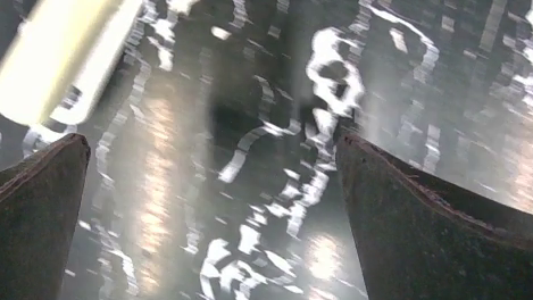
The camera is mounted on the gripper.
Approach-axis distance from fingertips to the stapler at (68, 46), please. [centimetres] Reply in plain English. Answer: The approach-axis offset between the TCP and the stapler at (68, 46) is 6.3 cm.
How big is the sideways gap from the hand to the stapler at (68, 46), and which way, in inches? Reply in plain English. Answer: The side-to-side move that centers the gripper on the stapler at (68, 46) is 2.6 in left.
